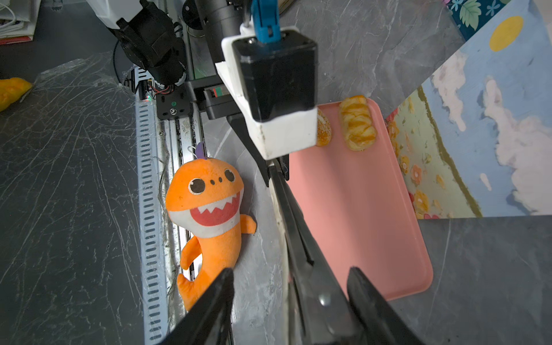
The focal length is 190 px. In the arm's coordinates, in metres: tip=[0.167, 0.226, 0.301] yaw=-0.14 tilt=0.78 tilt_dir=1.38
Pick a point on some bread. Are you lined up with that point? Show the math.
Bread: pixel (355, 119)
Where the gripper would land if it went straight down: (286, 276)
Error right in the image ≈ 0.153 m
Error up in the image ≈ 0.225 m
Image right, in the arm's axes = (cos(yaw), sin(yaw)) = (cos(-0.14), sin(-0.14)) = (0.990, -0.140)
Image up, in the arm's axes = (-sin(yaw), cos(yaw)) = (0.140, 0.990)
Move = error right * image right + error up * image up = 0.153 * (0.990, -0.140) + 0.225 * (0.140, 0.990) = (0.183, 0.201) m
Target = tip + move = (0.167, 0.226) + (0.183, 0.201) = (0.350, 0.427) m
Distance to move = sqrt(0.183^2 + 0.201^2) = 0.272 m
Lined up (within 0.02 m)? 0.272 >= 0.02, so no
